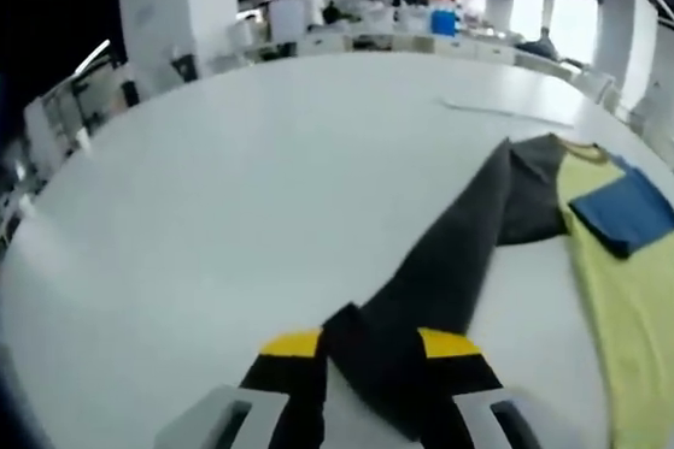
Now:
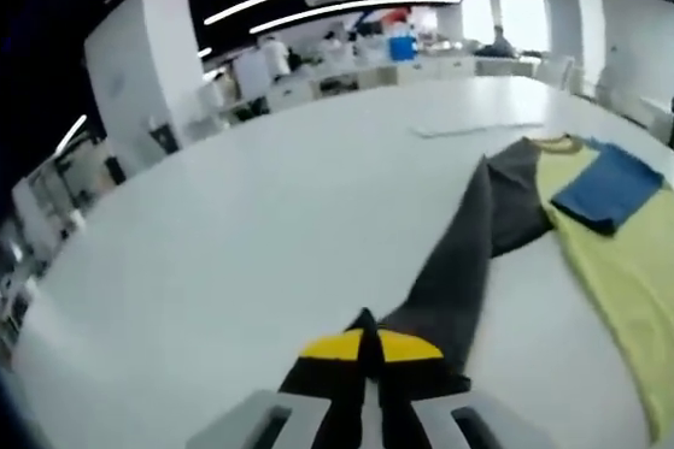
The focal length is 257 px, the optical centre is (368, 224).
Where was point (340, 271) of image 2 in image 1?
[331, 223]
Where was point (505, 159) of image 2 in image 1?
[529, 149]
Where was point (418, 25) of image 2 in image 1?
[465, 7]
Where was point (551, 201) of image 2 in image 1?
[569, 204]
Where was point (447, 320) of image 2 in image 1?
[438, 303]
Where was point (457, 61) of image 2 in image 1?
[497, 49]
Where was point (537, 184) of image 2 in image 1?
[557, 183]
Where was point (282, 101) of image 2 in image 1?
[312, 49]
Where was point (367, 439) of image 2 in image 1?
hidden
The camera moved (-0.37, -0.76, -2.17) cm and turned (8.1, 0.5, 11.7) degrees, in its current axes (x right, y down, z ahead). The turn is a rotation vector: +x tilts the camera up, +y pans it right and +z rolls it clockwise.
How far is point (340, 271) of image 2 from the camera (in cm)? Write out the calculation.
In image 1: (331, 223)
Lens distortion: small
With the camera's turn undone = (331, 223) rotated by (-8.1, -0.5, -11.7) degrees = (333, 267)
Disparity in x = 333 - 340 = -7 px, too small to triangulate
Depth ~ 22.1 cm
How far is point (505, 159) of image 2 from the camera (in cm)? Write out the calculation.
In image 1: (529, 149)
Lens distortion: too large to triangulate
Depth ~ 31.7 cm
